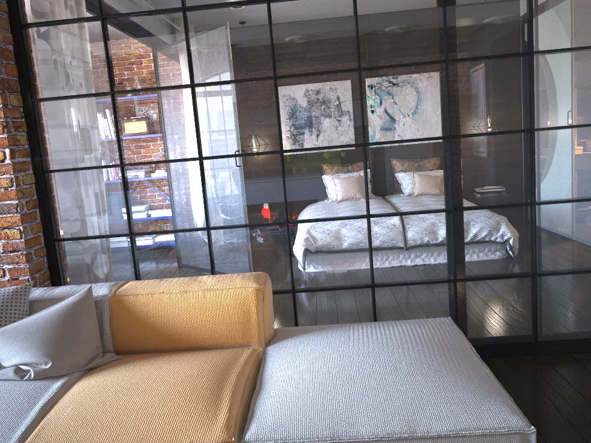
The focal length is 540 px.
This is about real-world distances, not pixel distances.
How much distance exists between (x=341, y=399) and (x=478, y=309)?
1381 mm

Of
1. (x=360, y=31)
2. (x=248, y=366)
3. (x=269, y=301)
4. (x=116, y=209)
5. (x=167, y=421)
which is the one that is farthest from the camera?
(x=116, y=209)

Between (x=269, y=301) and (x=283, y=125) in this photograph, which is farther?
(x=283, y=125)

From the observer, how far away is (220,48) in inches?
108

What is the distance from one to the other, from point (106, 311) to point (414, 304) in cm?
156

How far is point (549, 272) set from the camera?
9.28 feet

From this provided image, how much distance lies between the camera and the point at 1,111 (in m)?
2.63

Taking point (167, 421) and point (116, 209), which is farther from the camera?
point (116, 209)

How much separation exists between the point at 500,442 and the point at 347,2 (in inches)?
81.8

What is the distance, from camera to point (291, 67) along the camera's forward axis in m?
2.74

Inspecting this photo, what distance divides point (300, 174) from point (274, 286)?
0.62 m

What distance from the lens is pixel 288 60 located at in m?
2.73

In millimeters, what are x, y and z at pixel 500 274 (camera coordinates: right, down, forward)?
(1077, 280, 2843)

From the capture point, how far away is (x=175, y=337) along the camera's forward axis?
2351 mm

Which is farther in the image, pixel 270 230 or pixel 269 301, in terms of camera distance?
pixel 270 230

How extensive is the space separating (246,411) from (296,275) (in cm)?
109

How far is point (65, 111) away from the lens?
282 centimetres

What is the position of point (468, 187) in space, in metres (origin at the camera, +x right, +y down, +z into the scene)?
(0.89, -0.17, 2.78)

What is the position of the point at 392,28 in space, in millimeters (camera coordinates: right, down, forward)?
(478, -955, 2688)

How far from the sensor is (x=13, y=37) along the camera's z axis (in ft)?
9.06

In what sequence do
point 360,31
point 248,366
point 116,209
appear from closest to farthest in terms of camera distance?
point 248,366, point 360,31, point 116,209

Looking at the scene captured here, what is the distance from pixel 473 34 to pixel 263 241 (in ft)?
4.85

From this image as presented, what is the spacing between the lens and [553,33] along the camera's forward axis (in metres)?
2.66
